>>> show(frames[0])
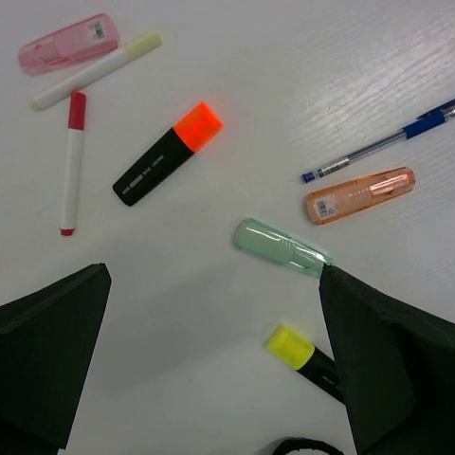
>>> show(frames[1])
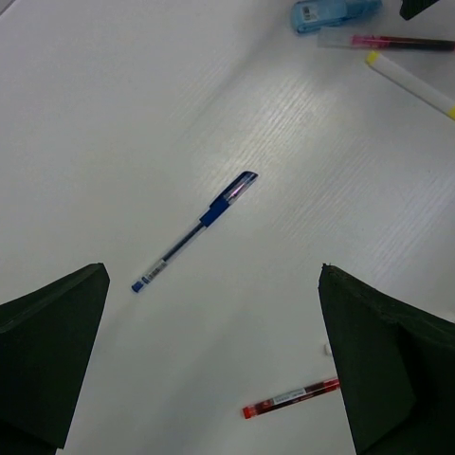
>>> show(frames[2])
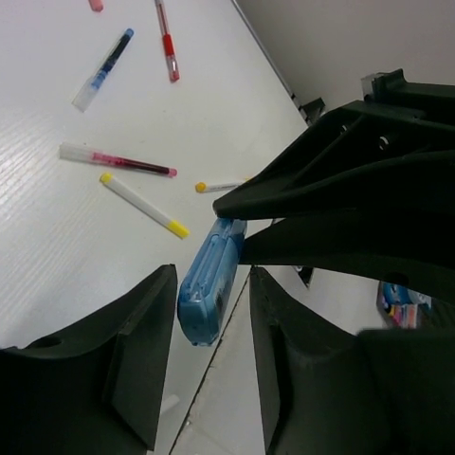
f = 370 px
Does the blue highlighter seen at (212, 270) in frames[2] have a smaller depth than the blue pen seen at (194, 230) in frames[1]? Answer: yes
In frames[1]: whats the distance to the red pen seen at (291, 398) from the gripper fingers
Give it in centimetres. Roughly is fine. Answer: roughly 23 cm
